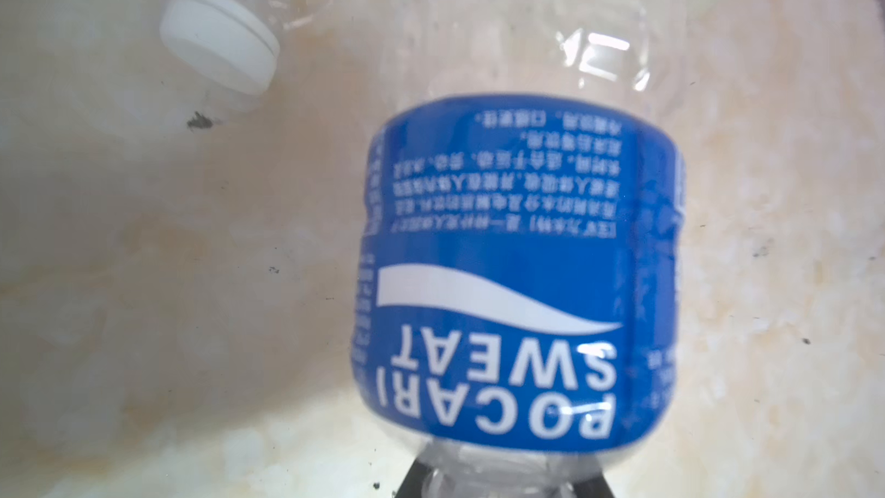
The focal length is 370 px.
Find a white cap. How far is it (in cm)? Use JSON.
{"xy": [212, 31], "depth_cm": 11.9}
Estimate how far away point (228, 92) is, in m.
0.145
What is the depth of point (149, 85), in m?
0.135
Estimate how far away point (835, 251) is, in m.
0.295
